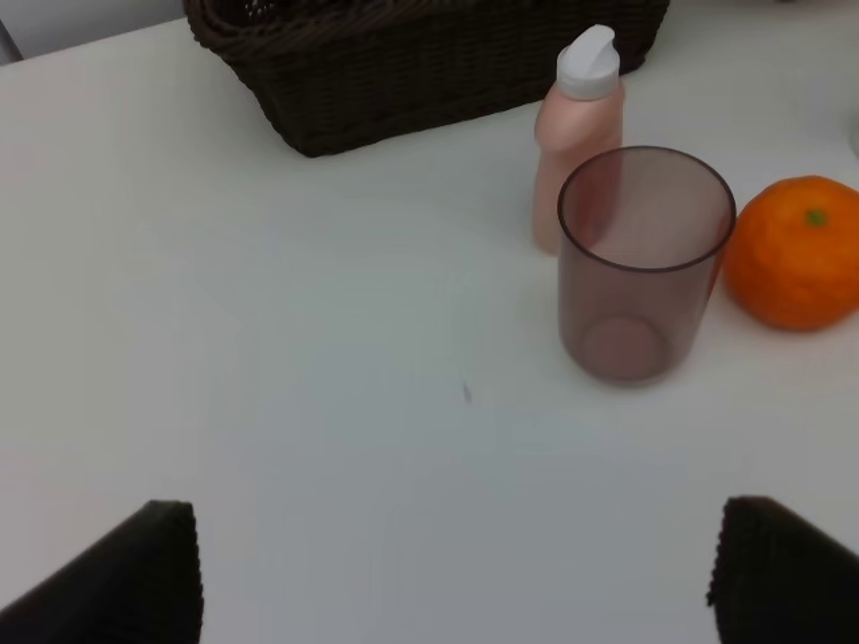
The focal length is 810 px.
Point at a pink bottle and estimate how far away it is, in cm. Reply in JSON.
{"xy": [577, 134], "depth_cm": 38.8}
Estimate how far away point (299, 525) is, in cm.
36.9
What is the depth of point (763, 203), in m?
0.403
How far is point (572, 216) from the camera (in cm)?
35.6
